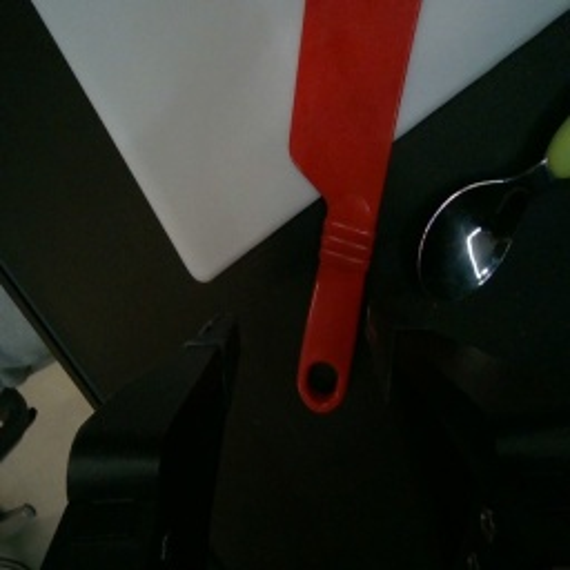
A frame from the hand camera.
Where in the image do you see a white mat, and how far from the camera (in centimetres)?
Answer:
(201,134), 15.1 centimeters
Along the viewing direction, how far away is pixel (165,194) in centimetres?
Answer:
16.5
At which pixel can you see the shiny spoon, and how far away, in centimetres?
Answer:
(479,234), 13.7 centimeters
